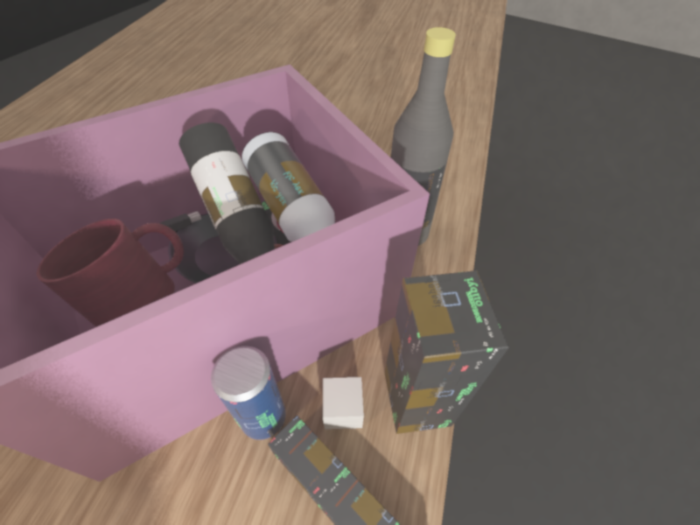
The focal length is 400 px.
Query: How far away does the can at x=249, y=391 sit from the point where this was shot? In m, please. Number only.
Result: 0.349
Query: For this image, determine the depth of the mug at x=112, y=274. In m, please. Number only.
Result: 0.391
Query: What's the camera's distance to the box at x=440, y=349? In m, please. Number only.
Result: 0.299
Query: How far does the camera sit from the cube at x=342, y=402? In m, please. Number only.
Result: 0.435
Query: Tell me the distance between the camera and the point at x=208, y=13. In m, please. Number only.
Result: 1.183
